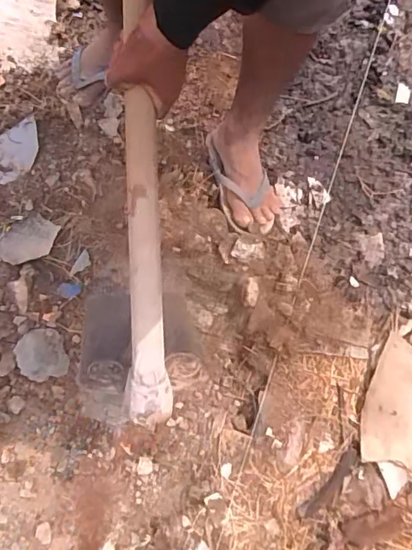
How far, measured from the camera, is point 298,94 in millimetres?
1117

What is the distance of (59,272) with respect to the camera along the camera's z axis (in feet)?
3.143

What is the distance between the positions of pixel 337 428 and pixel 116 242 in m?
0.538

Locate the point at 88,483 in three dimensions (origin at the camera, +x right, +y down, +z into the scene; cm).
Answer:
(-22.9, 38.9, 96.7)

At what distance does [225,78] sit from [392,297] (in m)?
0.603

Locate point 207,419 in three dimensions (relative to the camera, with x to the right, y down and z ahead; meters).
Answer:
(-0.003, 0.269, 0.985)

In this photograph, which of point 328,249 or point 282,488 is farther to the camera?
point 328,249

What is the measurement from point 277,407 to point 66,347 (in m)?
0.415

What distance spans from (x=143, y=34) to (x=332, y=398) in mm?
747

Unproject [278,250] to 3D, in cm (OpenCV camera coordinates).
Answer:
(14.2, -5.5, 100.0)

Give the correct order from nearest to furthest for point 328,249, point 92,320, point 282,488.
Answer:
point 92,320
point 282,488
point 328,249

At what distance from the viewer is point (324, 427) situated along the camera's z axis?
94.8cm

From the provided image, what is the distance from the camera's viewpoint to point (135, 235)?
1.776ft

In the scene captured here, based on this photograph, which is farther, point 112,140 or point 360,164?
point 360,164

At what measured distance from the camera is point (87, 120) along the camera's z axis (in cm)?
98.3

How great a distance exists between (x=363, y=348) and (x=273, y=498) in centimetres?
31.7

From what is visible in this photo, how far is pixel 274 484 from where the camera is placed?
3.004 ft

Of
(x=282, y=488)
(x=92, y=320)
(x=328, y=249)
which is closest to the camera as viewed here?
(x=92, y=320)

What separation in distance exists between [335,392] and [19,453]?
0.595 meters

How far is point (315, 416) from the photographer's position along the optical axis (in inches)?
37.28

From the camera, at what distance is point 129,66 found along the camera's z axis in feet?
1.596

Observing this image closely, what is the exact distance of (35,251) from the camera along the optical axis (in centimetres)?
91.6
